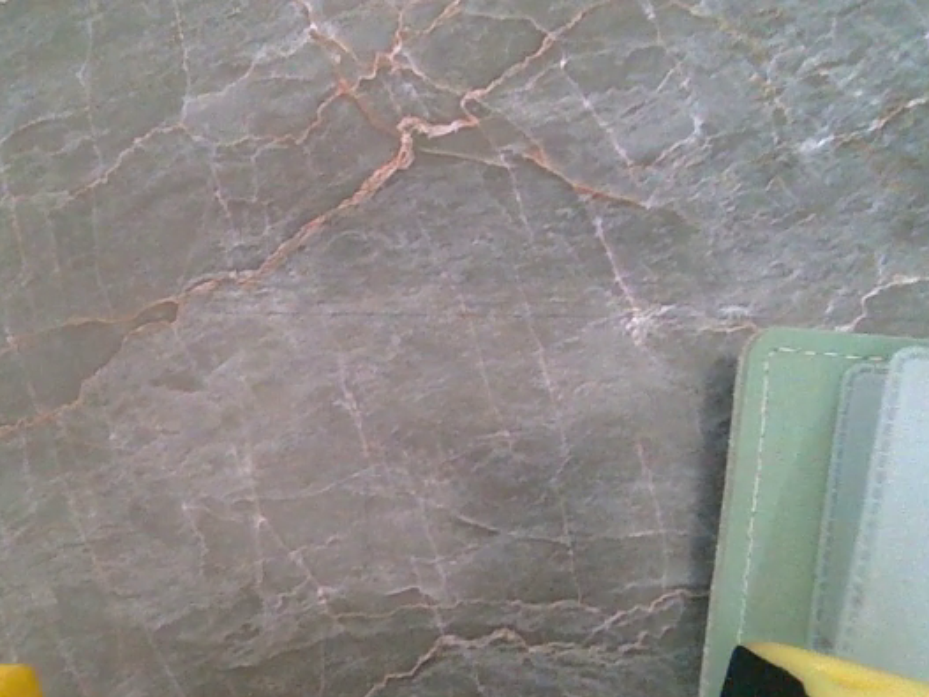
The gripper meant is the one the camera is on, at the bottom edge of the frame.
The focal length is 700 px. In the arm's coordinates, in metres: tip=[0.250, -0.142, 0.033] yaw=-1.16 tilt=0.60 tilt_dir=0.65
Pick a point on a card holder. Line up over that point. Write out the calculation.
Card holder: at (778, 565)
Spot straight below the gripper: (405, 648)
Offset right in the image ≈ 0.058 m
Offset up in the image ≈ 0.014 m
Image right, in the arm's axes = (cos(yaw), sin(yaw)) = (cos(-1.16), sin(-1.16)) = (0.399, -0.917)
Image up, in the arm's axes = (-sin(yaw), cos(yaw)) = (0.917, 0.399)
Move = offset right × image right + offset up × image up = 0.058 × (0.399, -0.917) + 0.014 × (0.917, 0.399) = (0.036, -0.048) m
Goal = tip + move = (0.250, -0.142) + (0.036, -0.048) = (0.286, -0.190) m
Distance to move = √(0.036² + (-0.048)²) = 0.060 m
Already lined up (within 0.02 m)? 0.060 ≥ 0.02, so no
